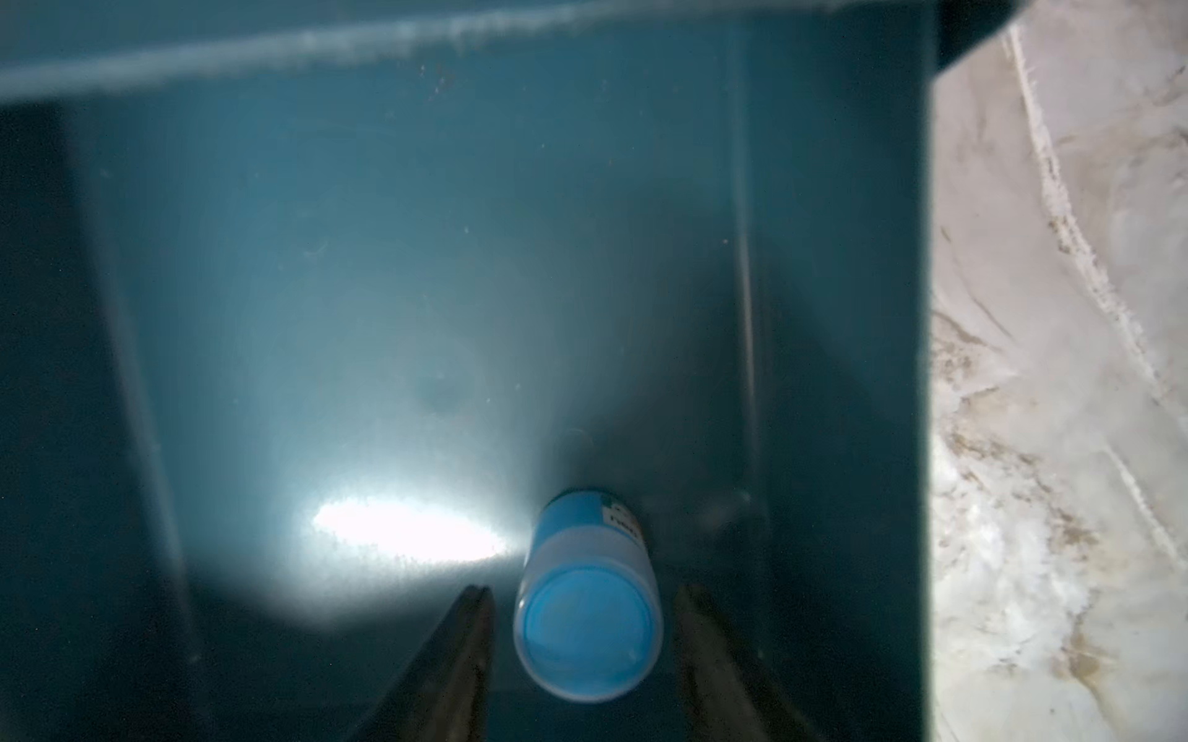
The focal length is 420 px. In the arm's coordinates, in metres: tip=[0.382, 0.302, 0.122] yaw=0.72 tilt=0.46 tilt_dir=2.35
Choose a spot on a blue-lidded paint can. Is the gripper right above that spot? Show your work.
Blue-lidded paint can: pixel (588, 627)
Going straight down, the gripper lands at: (588, 605)
Offset right in the picture ~ 0.000 m
Offset up in the picture ~ -0.001 m
Picture right, in the arm's axes = (cos(yaw), sin(yaw)) = (cos(0.72), sin(0.72)) = (0.752, 0.659)
Picture up, in the arm's axes = (-sin(yaw), cos(yaw)) = (-0.659, 0.752)
Move = offset right * picture right + offset up * picture up = 0.000 * (0.752, 0.659) + (-0.001) * (-0.659, 0.752) = (0.001, -0.001) m
Target = tip + move = (0.382, 0.302) + (0.001, -0.001) = (0.383, 0.301) m
Length of the move = sqrt(0.001**2 + (-0.001)**2) = 0.001 m
Lined up (within 0.02 m)? 0.001 < 0.02, so yes
